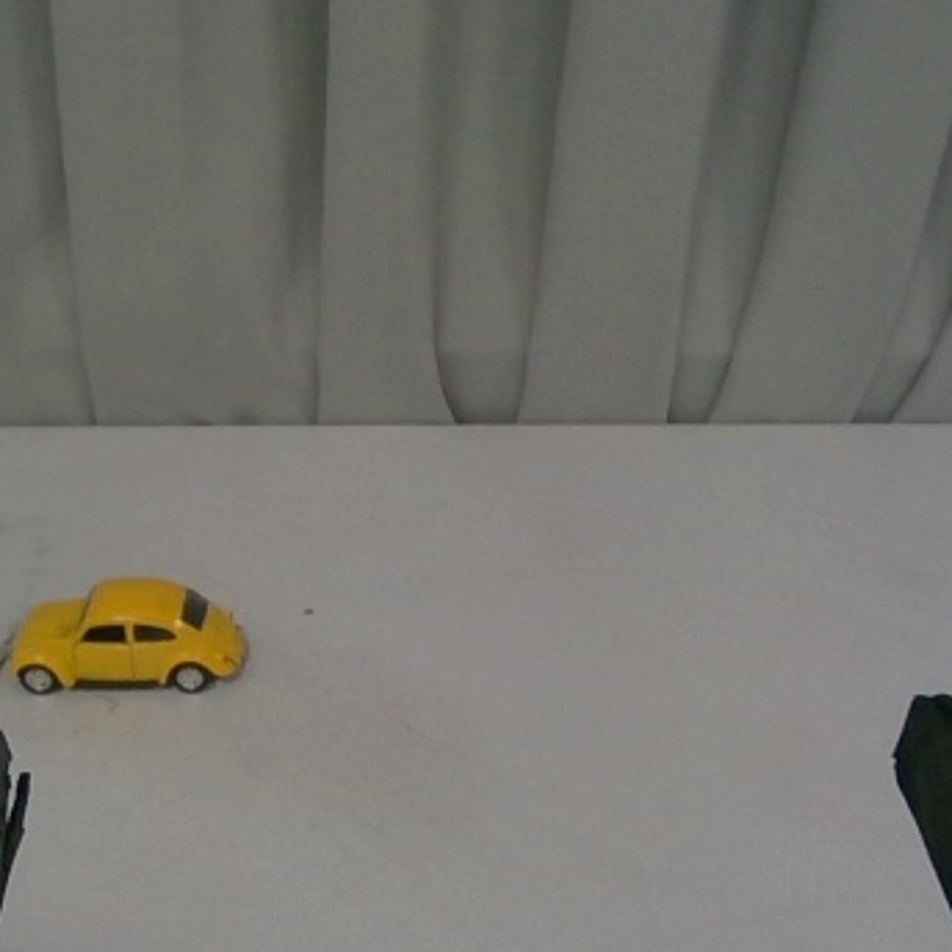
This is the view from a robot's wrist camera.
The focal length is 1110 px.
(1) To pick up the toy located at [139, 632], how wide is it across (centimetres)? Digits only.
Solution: 4
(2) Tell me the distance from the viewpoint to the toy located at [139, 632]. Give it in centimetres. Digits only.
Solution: 46
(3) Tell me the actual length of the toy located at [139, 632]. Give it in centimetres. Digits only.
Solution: 10
